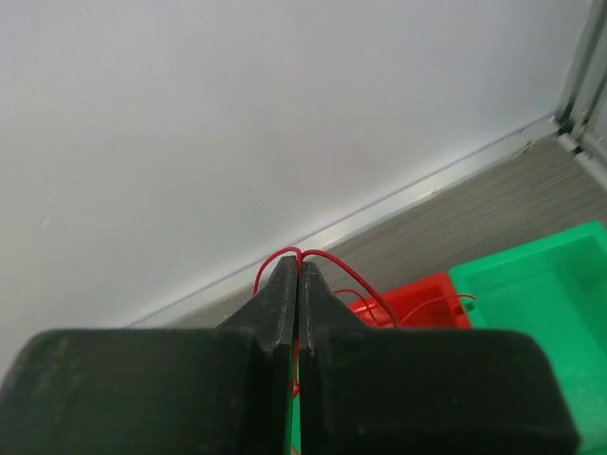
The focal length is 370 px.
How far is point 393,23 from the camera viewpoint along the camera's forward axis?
0.897 ft

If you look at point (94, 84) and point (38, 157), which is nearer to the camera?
point (94, 84)

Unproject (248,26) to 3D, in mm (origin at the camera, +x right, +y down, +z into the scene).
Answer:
(-37, -132, 242)

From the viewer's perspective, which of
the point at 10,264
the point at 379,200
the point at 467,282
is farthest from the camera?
the point at 379,200

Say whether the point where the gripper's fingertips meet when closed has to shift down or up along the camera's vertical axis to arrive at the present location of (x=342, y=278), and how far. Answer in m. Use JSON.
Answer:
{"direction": "down", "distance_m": 0.041}

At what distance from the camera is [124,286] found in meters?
0.44

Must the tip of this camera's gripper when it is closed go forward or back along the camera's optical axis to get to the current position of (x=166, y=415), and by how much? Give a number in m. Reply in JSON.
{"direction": "back", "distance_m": 0.113}

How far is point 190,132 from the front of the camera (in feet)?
0.97

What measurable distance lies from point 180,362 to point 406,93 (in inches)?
13.39

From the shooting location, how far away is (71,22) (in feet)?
0.69

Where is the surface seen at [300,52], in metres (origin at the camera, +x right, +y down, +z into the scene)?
(-0.003, -0.127, 0.269)

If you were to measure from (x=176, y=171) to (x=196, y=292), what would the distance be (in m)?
0.23

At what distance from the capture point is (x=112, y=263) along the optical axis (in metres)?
0.40

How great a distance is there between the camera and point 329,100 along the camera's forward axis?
0.31 metres

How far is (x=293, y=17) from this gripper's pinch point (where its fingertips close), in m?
0.19

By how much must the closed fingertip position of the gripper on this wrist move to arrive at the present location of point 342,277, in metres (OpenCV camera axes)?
(0.046, 0.040, 0.278)

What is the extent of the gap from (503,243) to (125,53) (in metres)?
0.37

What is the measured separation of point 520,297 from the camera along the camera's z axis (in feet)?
1.16

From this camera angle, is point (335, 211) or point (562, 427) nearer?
point (562, 427)

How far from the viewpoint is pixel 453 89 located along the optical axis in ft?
1.15

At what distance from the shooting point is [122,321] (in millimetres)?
511

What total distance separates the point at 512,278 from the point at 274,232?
259mm

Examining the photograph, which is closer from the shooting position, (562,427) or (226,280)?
(562,427)

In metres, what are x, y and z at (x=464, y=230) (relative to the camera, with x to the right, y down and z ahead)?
(0.172, 0.004, 0.401)

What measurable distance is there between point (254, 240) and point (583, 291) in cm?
33.8

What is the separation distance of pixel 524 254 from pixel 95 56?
340 millimetres

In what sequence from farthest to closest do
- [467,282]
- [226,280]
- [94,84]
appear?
[226,280]
[467,282]
[94,84]
